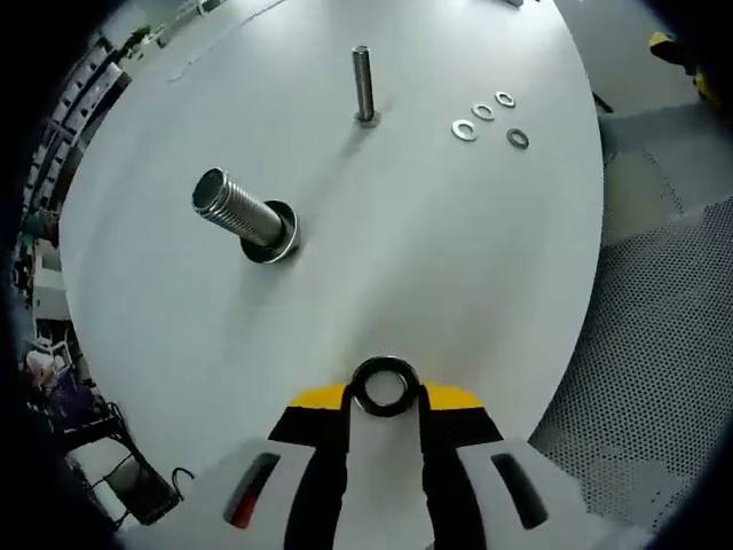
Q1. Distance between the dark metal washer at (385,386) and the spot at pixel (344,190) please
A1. 4.5 inches.

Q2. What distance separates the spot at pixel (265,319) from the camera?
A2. 5.0 inches.

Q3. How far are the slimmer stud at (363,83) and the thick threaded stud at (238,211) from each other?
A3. 3.9 inches.

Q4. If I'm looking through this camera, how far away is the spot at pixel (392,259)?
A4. 5.1 inches.

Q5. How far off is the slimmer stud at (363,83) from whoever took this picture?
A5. 4.1 inches.

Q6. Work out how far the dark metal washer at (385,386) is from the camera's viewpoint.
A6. 4.7 inches.

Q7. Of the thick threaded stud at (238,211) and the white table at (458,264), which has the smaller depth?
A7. The thick threaded stud.

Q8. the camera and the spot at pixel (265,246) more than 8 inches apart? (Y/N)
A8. N.

